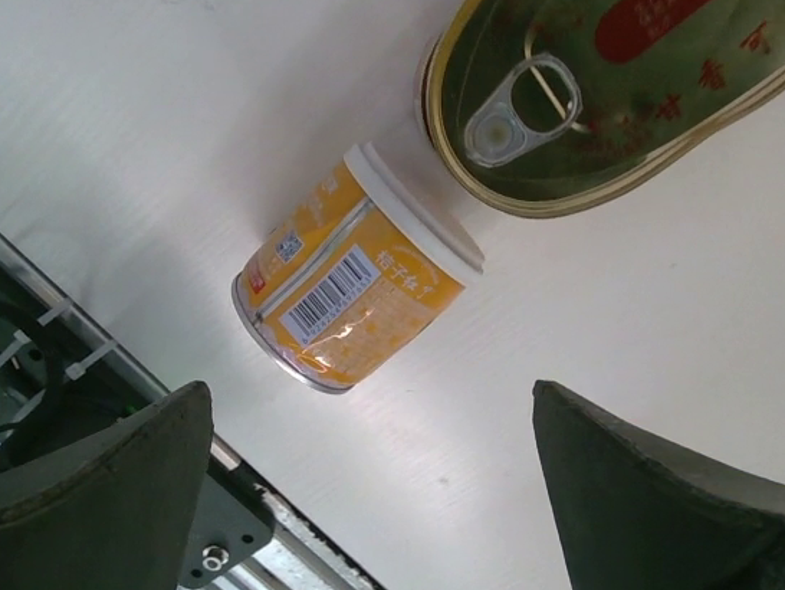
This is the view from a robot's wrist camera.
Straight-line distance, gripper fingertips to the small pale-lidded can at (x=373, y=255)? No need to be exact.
Roughly 5 centimeters.
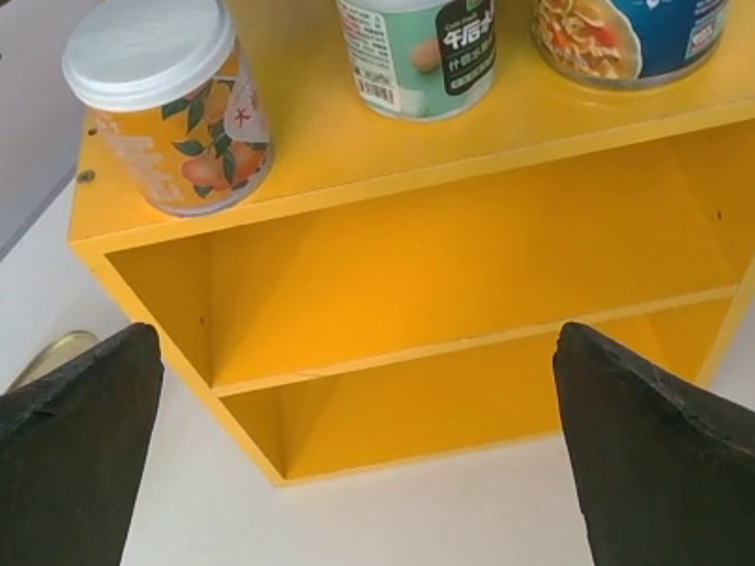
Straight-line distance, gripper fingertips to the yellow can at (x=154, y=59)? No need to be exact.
Roughly 16 centimeters.
